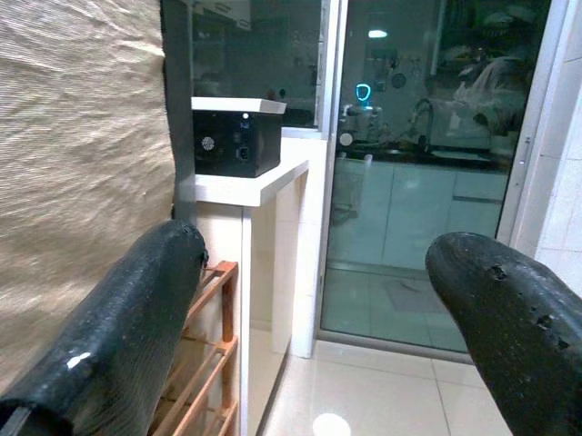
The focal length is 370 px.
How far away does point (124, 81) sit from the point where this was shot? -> About 38.0 cm.
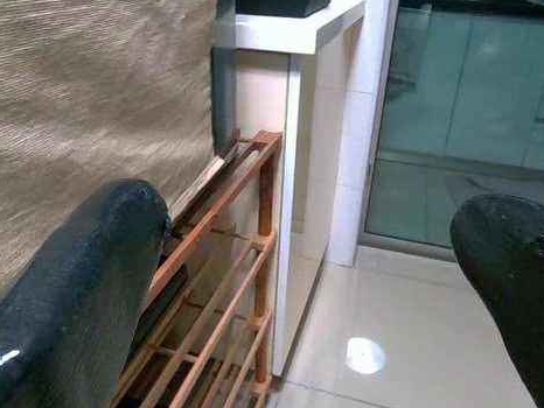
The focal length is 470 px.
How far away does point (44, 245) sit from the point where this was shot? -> About 7.1 cm.
